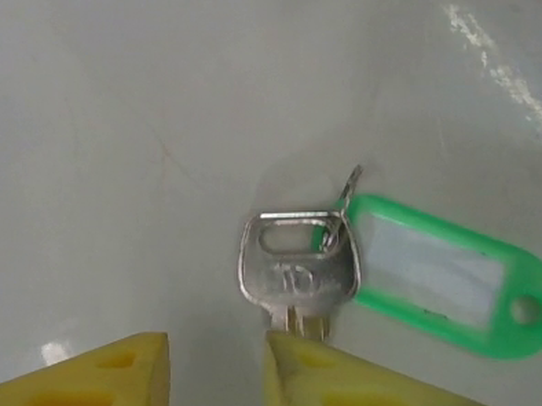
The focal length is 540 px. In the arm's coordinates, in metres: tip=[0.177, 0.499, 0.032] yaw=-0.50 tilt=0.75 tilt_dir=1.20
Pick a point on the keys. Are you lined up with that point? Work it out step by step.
Keys: at (300, 262)
Where the gripper would land, going straight down: (226, 349)
Offset right in the image: about 0.015 m
Offset up in the image: about 0.018 m
Image right, in the arm's axes = (cos(yaw), sin(yaw)) = (cos(-0.50), sin(-0.50)) = (0.878, -0.479)
Image up, in the arm's axes = (-sin(yaw), cos(yaw)) = (0.479, 0.878)
Move = offset right * image right + offset up * image up = 0.015 * (0.878, -0.479) + 0.018 * (0.479, 0.878) = (0.022, 0.009) m
Goal = tip + move = (0.177, 0.499) + (0.022, 0.009) = (0.199, 0.508) m
Distance to move = sqrt(0.022^2 + 0.009^2) = 0.024 m
Lined up (within 0.02 m)? 0.024 >= 0.02, so no
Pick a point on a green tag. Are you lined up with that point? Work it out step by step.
Green tag: at (451, 280)
Where the gripper would land, going straight down: (226, 349)
Offset right in the image: about 0.045 m
Offset up in the image: about 0.014 m
Image right, in the arm's axes = (cos(yaw), sin(yaw)) = (cos(-0.50), sin(-0.50)) = (0.878, -0.479)
Image up, in the arm's axes = (-sin(yaw), cos(yaw)) = (0.479, 0.878)
Move = offset right * image right + offset up * image up = 0.045 * (0.878, -0.479) + 0.014 * (0.479, 0.878) = (0.046, -0.009) m
Goal = tip + move = (0.177, 0.499) + (0.046, -0.009) = (0.223, 0.490) m
Distance to move = sqrt(0.046^2 + (-0.009)^2) = 0.047 m
Lined up (within 0.02 m)? 0.047 >= 0.02, so no
